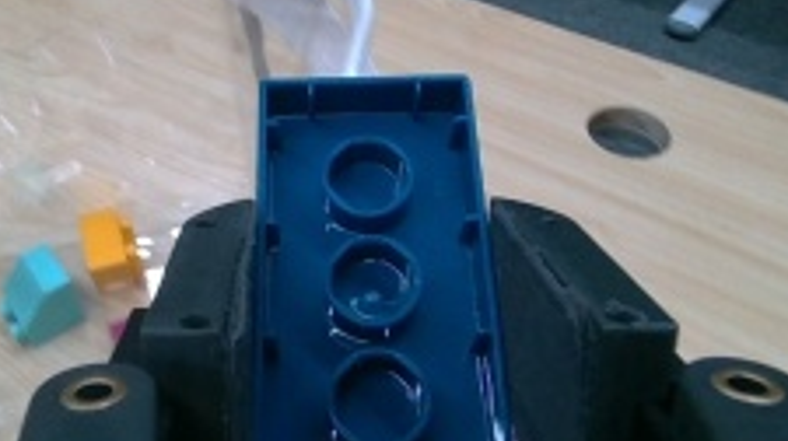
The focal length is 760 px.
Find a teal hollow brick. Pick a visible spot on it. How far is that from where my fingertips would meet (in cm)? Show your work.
Where the fingertips would meet: at (366, 251), depth: about 11.2 cm
Teal hollow brick: at (43, 299), depth: about 35.5 cm
Forward = object depth - fingertip depth = 35.5 - 11.2 = 24.3 cm
Right of the fingertips: about -13.2 cm
Down from the fingertips: about 3.7 cm
Total distance = sqrt(forward^2 + right^2 + down^2) = sqrt(24.3^2 + (-13.2)^2 + 3.7^2) = 27.9 cm
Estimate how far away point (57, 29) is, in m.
0.572
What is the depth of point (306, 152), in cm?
11.1
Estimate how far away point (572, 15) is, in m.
1.719
